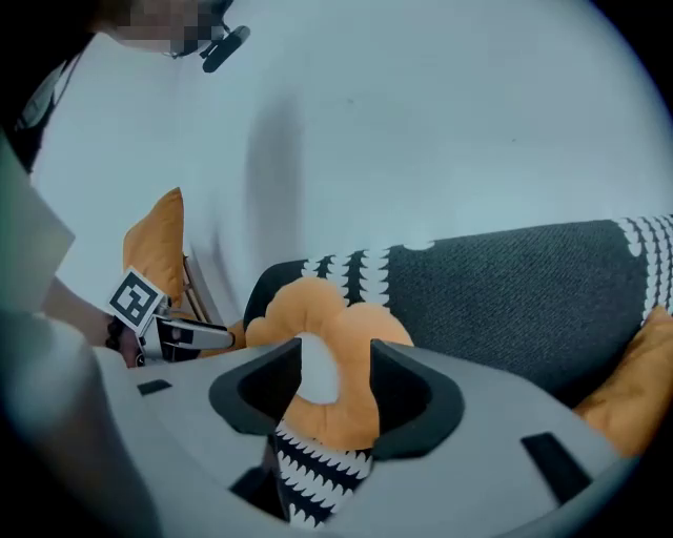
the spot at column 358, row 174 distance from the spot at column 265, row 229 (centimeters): 27.9
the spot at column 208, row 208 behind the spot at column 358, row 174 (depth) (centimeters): 30.9
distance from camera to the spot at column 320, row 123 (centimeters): 23.6
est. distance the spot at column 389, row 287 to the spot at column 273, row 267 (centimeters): 27.7
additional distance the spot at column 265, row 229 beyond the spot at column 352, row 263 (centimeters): 14.8
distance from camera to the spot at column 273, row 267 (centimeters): 36.8
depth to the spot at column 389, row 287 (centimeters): 20.6
